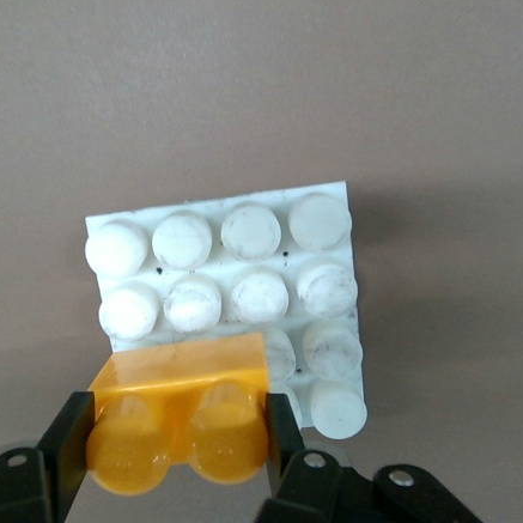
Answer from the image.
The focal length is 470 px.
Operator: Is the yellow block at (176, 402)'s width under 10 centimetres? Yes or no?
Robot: Yes.
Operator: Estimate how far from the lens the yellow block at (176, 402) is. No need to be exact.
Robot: Roughly 16 centimetres from the viewpoint.
